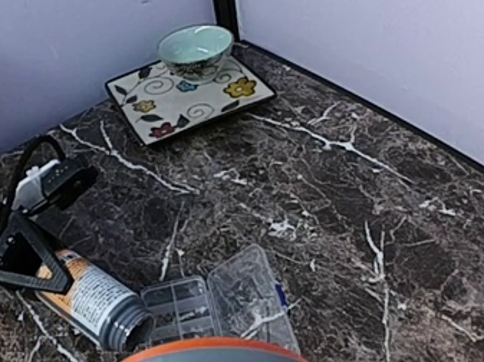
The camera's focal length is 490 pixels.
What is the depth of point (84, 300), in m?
0.37
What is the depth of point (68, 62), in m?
0.78
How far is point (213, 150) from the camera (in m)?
0.65
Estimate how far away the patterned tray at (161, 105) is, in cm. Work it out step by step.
Physical size ≈ 20.5 cm
Edges: (125, 114), (247, 67)
Size in the image = √((247 - 125)² + (114 - 67)²) = 131 px
Depth = focal length · physical size / size in the image = 490 · 20.5 / 131 = 76.7 cm
